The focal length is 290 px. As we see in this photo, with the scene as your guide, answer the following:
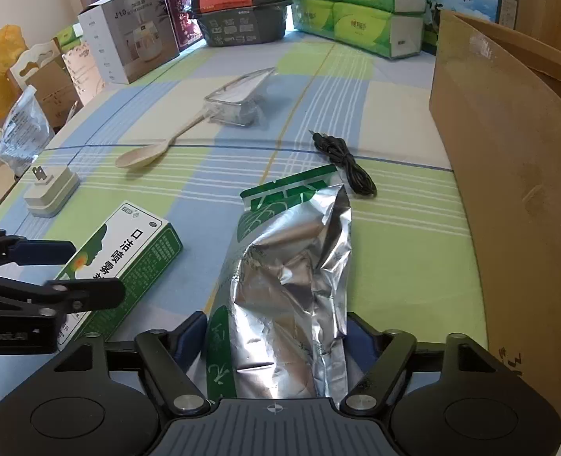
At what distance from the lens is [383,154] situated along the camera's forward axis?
0.829 feet

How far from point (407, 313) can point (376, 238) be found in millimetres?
59

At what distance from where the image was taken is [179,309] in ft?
0.580

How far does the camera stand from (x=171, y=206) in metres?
0.239

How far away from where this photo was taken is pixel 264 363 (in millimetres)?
99

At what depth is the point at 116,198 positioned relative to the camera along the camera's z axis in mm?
255

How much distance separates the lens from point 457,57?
0.186m

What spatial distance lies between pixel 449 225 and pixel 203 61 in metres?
0.484

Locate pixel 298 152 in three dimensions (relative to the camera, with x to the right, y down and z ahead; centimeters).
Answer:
(1.7, -6.9, 26.5)

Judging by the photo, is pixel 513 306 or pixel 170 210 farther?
pixel 170 210

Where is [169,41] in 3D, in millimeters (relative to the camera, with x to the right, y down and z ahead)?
(-216, -376, 474)

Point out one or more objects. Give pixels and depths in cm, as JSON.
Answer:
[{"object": "foil pouch", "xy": [295, 273], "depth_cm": 13.1}]

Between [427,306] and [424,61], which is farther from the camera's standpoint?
[424,61]

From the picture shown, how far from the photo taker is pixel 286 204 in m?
0.162

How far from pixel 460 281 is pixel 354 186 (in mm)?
107

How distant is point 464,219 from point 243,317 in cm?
18.7

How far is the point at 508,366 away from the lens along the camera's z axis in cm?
10.7

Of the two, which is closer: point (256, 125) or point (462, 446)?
point (462, 446)
